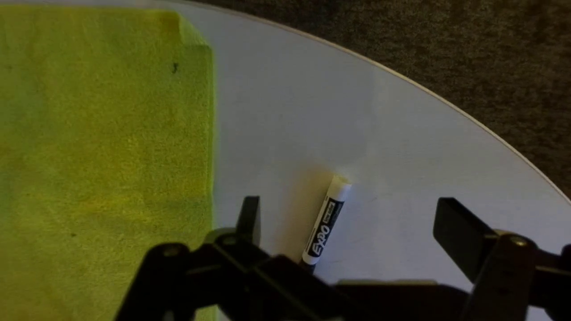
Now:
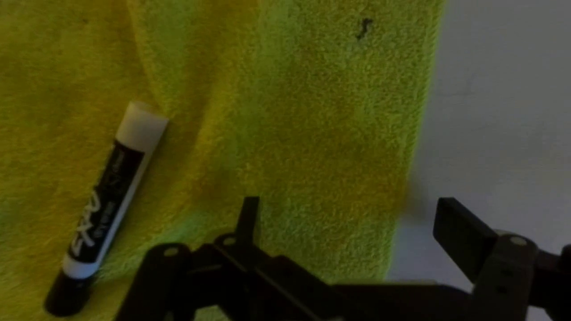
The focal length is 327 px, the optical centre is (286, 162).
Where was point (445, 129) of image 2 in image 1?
[231, 118]
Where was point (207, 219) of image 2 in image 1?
[120, 176]
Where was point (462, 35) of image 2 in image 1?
[227, 69]
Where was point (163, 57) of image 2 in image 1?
[80, 96]
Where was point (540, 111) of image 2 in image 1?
[278, 104]
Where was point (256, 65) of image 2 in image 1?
[126, 95]
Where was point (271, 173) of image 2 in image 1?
[147, 150]
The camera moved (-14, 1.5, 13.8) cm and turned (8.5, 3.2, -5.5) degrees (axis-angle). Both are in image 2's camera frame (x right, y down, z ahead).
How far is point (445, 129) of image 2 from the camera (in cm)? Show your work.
Same point in image 1: (231, 118)
Lens distortion: small
Without the rotation = (231, 118) rotated by (-8.5, -3.2, 5.5) degrees = (215, 161)
Shift in x = 215 − 445 = -230 px
Pixels from centre = 215 − 286 = -71 px
Depth = (focal length × move right − pixels from centre × move ahead) ÷ shift = (327 × (-14) − (-71) × 13.8) ÷ (-230) = (-4578 − (-979.8)) ÷ (-230) = -3598.2 ÷ (-230) = 15.6 cm
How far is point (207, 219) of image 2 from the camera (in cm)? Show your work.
Same point in image 1: (120, 176)
Lens distortion: small
Without the rotation = (120, 176) rotated by (-8.5, -3.2, 5.5) degrees = (91, 209)
Shift in x = 91 − 207 = -116 px
Pixels from centre = 91 − 286 = -195 px
Depth = (focal length × move right − pixels from centre × move ahead) ÷ shift = (327 × (-14) − (-195) × 13.8) ÷ (-116) = (-4578 − (-2691)) ÷ (-116) = -1887 ÷ (-116) = 16.3 cm
